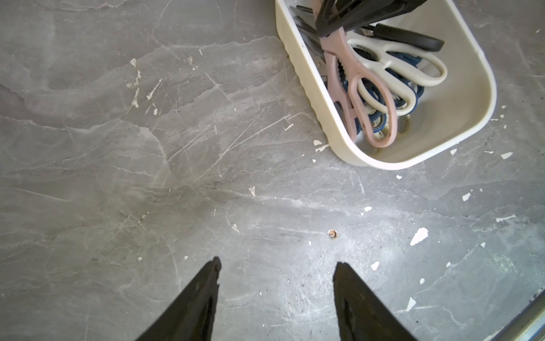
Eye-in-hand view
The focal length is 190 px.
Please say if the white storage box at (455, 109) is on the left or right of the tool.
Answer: The answer is right.
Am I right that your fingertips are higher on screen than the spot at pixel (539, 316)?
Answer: Yes.
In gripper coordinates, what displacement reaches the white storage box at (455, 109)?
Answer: Move 19.1 cm right, 4.7 cm up and 14.1 cm forward.
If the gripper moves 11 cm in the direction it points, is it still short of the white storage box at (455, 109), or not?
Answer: Yes
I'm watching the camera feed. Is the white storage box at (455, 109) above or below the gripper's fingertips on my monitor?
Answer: The white storage box at (455, 109) appears above the gripper's fingertips in the shot.
